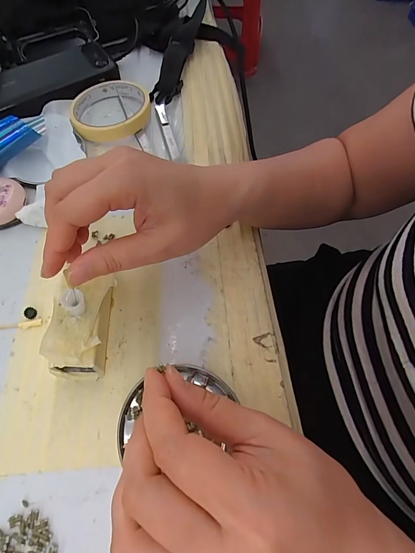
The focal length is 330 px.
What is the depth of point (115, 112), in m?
0.35
